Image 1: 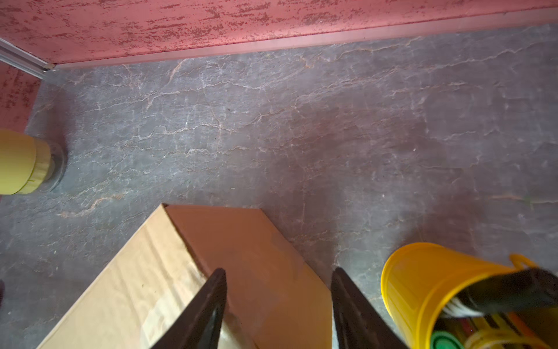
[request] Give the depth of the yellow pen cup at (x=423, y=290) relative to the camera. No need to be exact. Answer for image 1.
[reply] 133 millimetres.
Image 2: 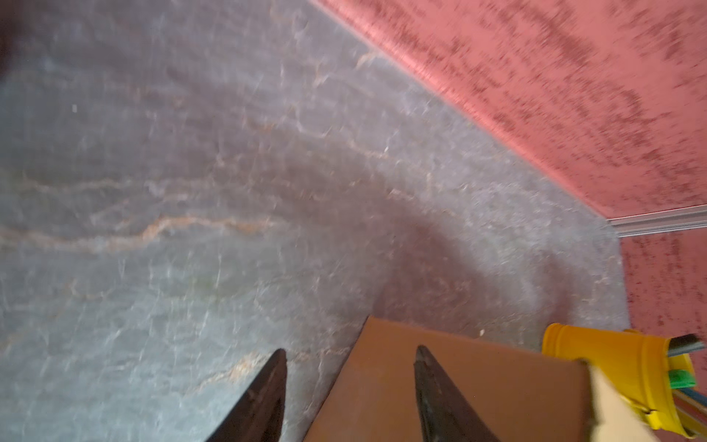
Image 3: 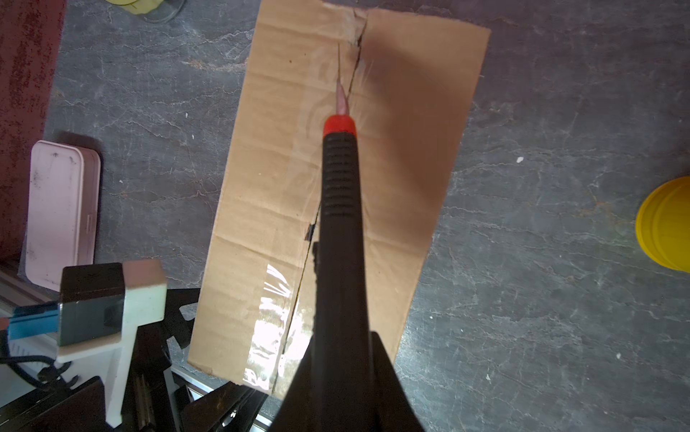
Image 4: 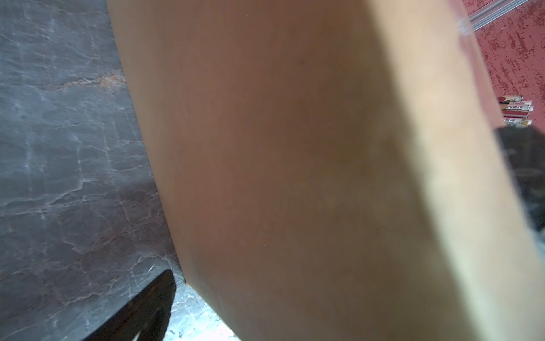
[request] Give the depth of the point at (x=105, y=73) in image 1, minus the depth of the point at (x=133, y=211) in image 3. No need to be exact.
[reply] 63 millimetres.
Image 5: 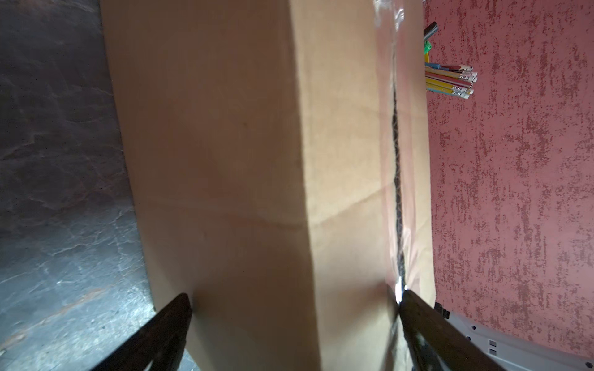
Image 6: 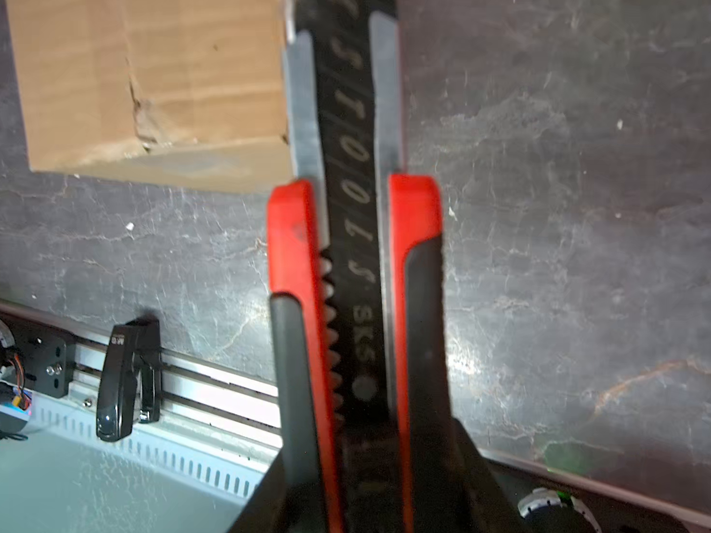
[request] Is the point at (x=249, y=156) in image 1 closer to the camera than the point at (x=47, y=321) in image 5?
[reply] Nope.
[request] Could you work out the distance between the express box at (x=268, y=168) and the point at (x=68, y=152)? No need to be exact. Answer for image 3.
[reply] 392 millimetres.
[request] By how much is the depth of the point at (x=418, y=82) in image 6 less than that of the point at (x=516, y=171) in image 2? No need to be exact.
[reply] 149 millimetres.
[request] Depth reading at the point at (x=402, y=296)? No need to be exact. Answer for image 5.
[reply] 91 millimetres.
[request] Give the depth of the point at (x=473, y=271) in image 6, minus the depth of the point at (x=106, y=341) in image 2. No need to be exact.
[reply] 120 millimetres.
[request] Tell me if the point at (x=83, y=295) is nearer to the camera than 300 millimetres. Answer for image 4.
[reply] Yep.
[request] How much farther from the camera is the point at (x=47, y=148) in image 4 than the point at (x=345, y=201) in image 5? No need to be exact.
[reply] 56 millimetres.
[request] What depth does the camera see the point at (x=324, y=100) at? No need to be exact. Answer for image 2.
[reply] 264 millimetres.
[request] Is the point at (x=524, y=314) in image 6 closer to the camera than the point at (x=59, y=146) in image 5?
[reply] Nope.
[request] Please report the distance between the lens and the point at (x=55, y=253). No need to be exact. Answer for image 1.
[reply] 366 millimetres.
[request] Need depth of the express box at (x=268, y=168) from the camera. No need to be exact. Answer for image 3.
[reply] 148 millimetres.
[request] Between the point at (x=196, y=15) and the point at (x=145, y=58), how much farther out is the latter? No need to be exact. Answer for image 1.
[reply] 84 millimetres.
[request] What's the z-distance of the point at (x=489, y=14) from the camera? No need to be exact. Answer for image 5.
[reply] 542 millimetres.
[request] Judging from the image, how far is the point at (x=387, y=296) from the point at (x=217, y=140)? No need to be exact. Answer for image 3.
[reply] 305 millimetres.
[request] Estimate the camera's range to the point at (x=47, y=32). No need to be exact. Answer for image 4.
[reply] 129 millimetres.
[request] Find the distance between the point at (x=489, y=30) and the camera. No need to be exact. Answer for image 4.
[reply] 525 millimetres.
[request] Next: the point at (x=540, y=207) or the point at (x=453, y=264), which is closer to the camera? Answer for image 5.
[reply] The point at (x=540, y=207).
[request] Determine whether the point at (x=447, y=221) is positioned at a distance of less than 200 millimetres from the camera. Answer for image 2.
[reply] Nope.
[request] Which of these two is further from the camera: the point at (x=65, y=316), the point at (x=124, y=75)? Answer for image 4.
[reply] The point at (x=124, y=75).
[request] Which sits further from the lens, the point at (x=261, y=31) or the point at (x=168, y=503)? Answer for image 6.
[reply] The point at (x=168, y=503).
